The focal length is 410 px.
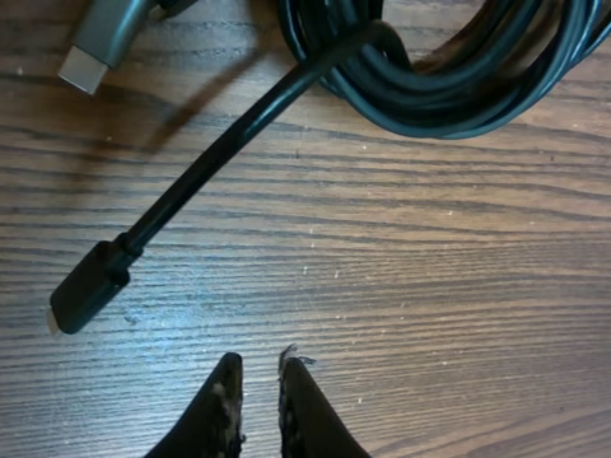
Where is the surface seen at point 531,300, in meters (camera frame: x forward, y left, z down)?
(0.196, -0.101, 0.033)

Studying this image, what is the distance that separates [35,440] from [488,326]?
7.53 inches

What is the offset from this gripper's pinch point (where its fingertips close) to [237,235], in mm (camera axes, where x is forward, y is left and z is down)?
(41, 13, -32)

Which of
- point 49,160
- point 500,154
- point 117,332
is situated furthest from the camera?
point 500,154

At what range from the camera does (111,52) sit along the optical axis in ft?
0.272

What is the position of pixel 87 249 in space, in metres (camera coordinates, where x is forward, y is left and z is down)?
(0.121, 0.067, 0.006)

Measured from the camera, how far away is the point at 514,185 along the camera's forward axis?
0.541 ft

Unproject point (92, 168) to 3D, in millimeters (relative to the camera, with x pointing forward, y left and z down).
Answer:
(113, 61, -17)

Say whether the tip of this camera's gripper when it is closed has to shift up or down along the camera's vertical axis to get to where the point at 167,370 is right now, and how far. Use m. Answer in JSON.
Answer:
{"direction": "down", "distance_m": 0.019}

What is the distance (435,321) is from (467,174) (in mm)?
65

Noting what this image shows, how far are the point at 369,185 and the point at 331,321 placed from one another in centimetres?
5.6

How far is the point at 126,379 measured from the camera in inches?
5.68

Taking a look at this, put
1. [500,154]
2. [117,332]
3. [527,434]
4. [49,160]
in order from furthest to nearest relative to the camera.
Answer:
[527,434] → [500,154] → [117,332] → [49,160]

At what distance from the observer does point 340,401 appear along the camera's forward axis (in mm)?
184

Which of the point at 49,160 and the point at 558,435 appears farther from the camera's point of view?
the point at 558,435

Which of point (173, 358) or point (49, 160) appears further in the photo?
point (173, 358)

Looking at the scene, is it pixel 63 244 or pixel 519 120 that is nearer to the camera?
pixel 63 244

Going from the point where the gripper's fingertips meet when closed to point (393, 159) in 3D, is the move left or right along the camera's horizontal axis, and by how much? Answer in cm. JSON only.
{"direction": "right", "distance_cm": 3.9}

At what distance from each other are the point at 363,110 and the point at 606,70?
0.338ft

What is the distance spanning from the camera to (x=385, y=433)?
0.664ft

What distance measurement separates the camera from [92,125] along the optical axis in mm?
108

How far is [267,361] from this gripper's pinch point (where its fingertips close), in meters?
0.070

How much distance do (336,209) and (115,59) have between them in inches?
3.30

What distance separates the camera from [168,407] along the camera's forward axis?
0.155m

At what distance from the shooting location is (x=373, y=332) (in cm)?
17.3

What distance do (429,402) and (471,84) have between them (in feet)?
0.480

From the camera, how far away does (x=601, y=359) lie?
0.233 meters
